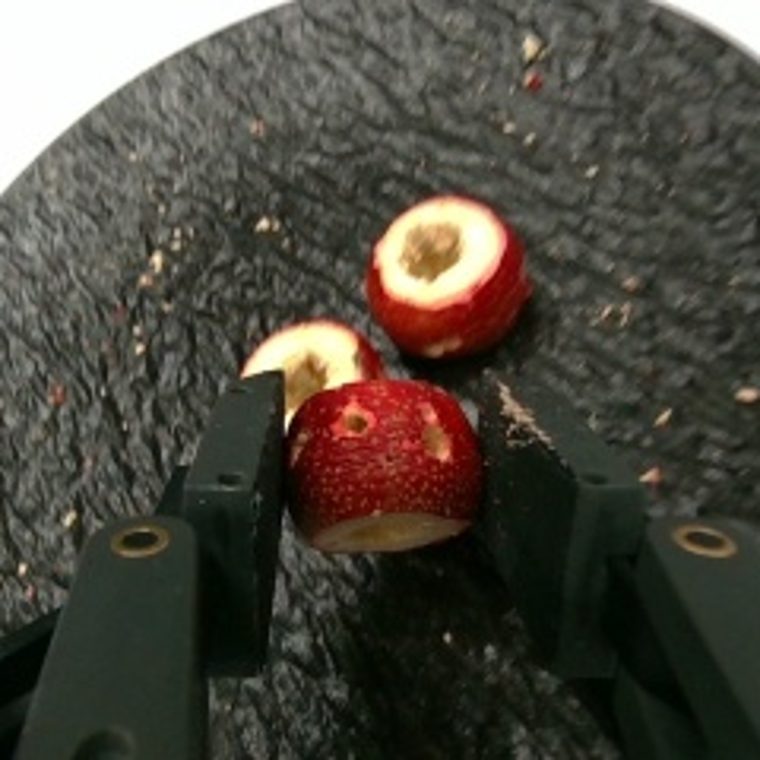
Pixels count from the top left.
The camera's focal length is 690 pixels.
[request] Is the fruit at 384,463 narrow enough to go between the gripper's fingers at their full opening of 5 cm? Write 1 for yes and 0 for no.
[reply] 1
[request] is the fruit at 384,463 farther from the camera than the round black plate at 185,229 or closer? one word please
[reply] Closer
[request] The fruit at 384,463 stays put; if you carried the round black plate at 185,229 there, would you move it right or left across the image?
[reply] Right
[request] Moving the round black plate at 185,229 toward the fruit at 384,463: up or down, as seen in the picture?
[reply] Down
